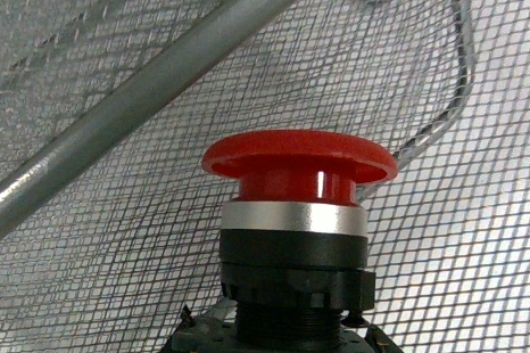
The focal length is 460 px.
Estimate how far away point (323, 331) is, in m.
0.08
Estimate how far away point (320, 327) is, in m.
0.08
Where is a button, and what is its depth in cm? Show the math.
Location: (300, 164)
Edges: (203, 160), (396, 171)
Apparent size = √((396 - 203)² + (171 - 160)²) = 193 px
Actual size ≈ 3.5 cm
Distance from the camera = focal length · actual size / apparent size = 460 · 3.5 / 193 = 8.3 cm
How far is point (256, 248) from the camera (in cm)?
7.9
